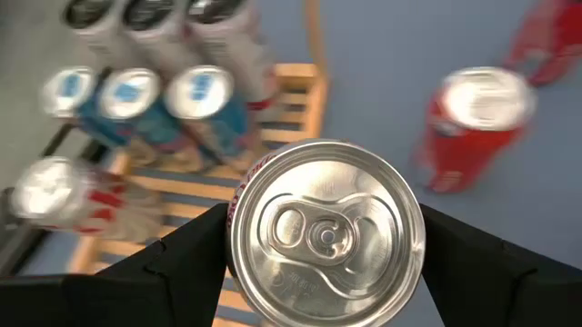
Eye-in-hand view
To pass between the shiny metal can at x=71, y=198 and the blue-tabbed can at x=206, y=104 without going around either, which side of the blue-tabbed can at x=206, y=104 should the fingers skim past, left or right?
left

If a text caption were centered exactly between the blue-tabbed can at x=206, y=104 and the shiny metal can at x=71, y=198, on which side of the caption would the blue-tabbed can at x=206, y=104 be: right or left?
right

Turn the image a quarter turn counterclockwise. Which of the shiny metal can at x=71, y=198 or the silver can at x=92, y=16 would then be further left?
the silver can

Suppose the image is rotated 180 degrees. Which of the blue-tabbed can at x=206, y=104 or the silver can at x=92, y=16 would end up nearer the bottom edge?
the silver can

